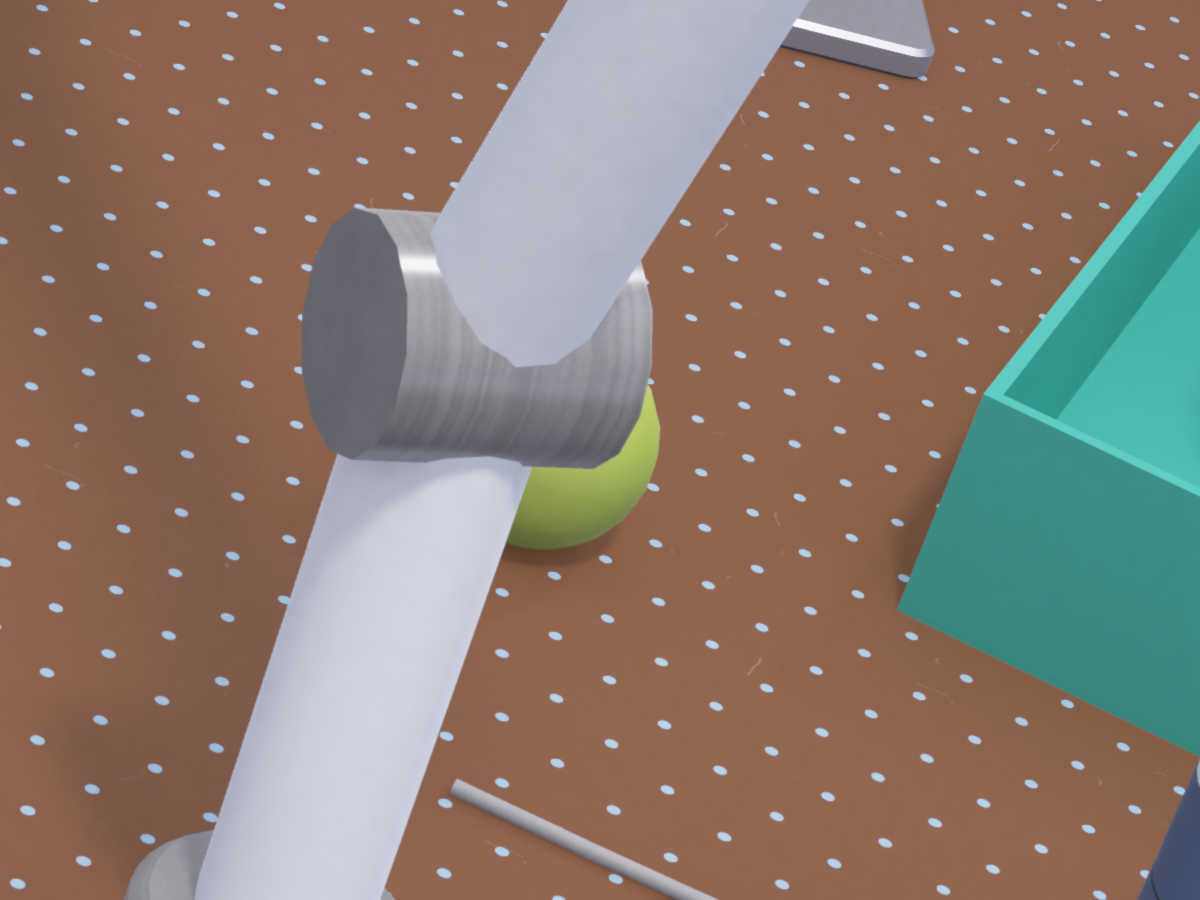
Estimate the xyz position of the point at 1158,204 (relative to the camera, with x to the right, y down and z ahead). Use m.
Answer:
(0.173, -0.076, 1.564)

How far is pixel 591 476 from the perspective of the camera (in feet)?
4.538

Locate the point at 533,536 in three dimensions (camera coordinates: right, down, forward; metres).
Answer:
(-0.018, 0.024, 1.394)

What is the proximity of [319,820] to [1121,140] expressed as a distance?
69.4cm

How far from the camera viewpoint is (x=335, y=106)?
1605 mm

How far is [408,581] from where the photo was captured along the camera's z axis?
3.634 ft

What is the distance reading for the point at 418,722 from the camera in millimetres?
1133

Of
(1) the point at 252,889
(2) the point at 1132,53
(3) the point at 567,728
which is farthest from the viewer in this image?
(2) the point at 1132,53

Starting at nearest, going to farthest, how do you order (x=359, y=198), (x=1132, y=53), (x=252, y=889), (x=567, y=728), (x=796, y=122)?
(x=252, y=889), (x=567, y=728), (x=359, y=198), (x=796, y=122), (x=1132, y=53)

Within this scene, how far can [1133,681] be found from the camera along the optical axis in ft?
4.691

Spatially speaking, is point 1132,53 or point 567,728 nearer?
point 567,728

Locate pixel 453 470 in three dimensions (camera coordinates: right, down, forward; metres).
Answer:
(-0.032, 0.004, 1.093)

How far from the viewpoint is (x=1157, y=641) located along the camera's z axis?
1422 mm

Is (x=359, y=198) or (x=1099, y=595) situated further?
(x=359, y=198)

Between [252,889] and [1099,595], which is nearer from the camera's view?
[252,889]

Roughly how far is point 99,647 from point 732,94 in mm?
354

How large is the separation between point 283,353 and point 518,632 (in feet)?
0.446

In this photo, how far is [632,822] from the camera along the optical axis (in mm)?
1318

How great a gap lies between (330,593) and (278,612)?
236 millimetres

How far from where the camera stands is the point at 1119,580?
1.419 metres

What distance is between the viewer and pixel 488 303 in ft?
3.490

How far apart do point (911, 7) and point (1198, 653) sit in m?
0.416

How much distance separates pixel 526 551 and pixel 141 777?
0.596ft
